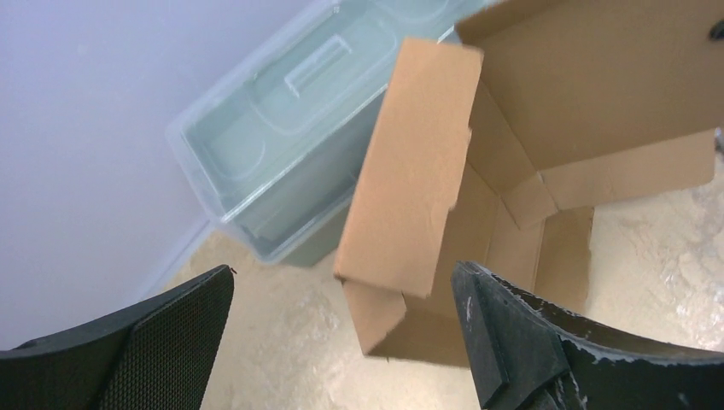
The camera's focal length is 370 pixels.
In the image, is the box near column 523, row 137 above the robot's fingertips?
Yes.

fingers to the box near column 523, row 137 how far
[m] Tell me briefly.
It measures 0.336 m.

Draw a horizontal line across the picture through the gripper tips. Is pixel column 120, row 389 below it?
Yes.

